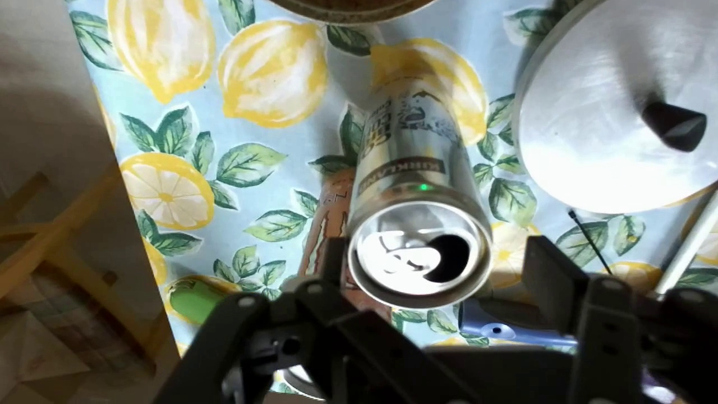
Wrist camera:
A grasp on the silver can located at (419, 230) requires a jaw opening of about 47 millimetres.
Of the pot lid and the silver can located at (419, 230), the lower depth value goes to the silver can.
